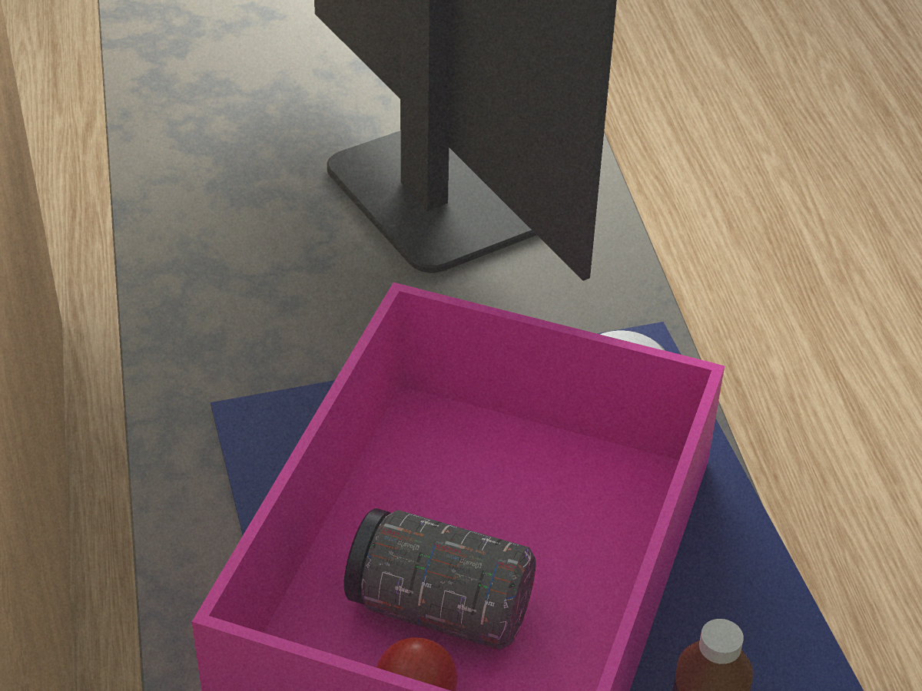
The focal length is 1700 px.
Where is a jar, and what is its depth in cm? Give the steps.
Pixel: (440, 576)
Opposite edges: (350, 551), (528, 602)
Size in the image = √((528 − 350)² + (602 − 551)²) = 185 px
Actual size ≈ 14.7 cm
Distance from the camera = focal length × actual size ÷ size in the image = 1700 × 14.7 ÷ 185 = 135.1 cm
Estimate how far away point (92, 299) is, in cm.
293.2
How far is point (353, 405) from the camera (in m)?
1.446
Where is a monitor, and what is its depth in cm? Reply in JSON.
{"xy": [492, 114], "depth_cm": 161.4}
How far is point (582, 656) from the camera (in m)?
1.352
